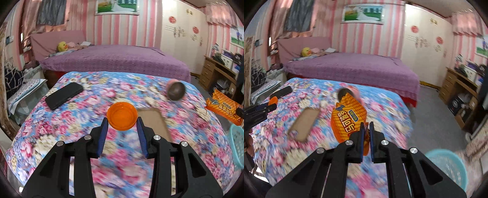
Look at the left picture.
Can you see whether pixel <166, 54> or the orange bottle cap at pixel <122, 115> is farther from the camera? Pixel <166, 54> is the farther one.
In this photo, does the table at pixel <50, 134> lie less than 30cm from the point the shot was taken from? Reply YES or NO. YES
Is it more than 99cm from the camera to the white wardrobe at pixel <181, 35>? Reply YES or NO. YES
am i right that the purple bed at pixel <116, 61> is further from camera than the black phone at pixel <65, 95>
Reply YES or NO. YES
